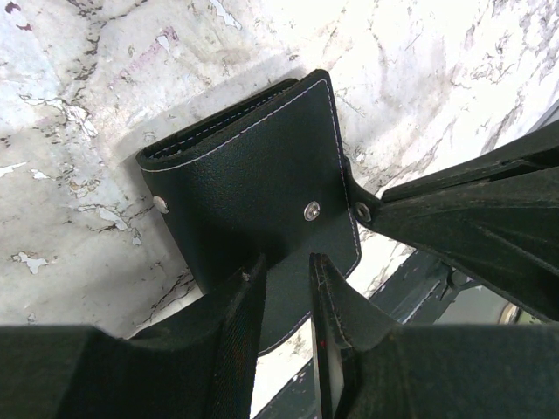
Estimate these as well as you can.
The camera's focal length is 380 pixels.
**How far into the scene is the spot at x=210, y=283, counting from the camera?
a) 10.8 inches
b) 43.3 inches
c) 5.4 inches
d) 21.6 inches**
c) 5.4 inches

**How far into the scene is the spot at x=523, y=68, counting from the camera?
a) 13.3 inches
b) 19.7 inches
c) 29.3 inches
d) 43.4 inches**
a) 13.3 inches

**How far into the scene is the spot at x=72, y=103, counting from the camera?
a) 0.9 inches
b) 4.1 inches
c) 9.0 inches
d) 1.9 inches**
b) 4.1 inches

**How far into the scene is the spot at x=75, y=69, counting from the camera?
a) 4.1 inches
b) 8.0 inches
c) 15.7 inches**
a) 4.1 inches

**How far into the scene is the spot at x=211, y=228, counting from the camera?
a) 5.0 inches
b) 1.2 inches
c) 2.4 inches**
a) 5.0 inches

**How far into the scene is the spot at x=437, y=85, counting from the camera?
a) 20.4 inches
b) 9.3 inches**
b) 9.3 inches

